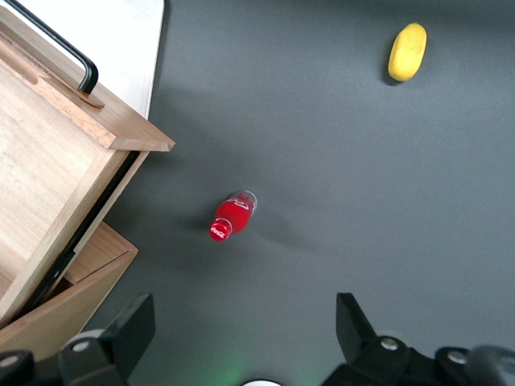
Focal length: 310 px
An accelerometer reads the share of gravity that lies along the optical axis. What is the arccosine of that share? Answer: about 12 deg
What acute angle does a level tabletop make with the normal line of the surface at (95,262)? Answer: about 3 deg
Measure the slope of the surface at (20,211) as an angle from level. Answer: about 2 deg
